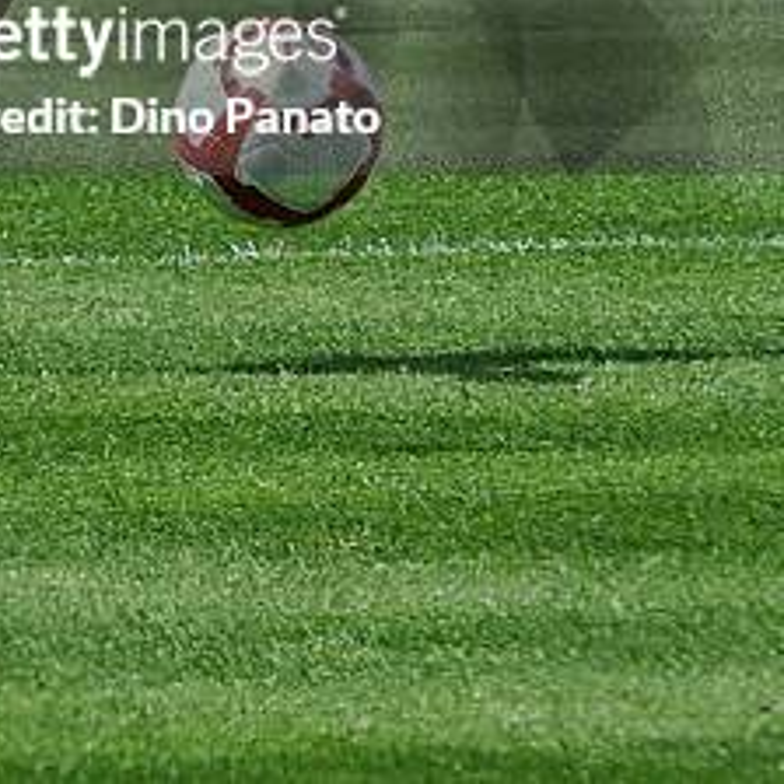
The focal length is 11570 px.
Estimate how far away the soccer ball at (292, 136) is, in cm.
1561.7
